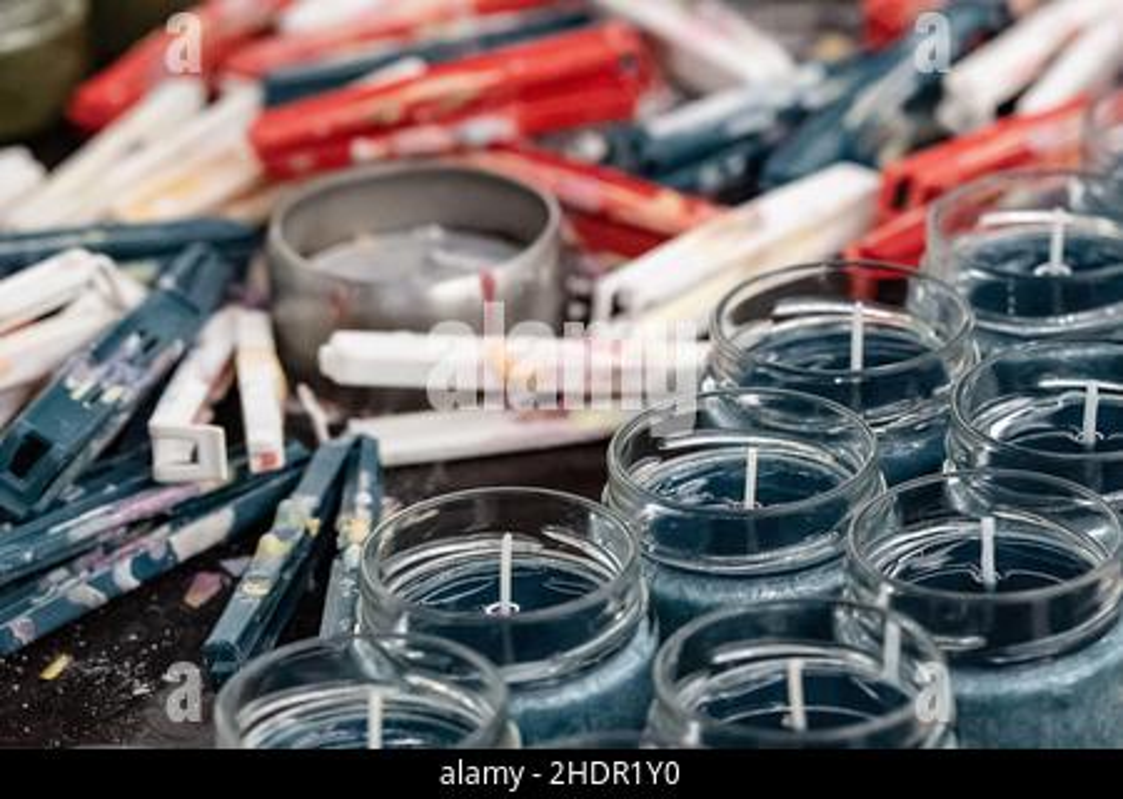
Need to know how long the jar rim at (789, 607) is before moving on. 5.6 centimeters
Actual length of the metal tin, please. 7.4 centimeters
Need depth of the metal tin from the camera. 90.3 centimeters
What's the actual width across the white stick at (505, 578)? 0.2 centimeters
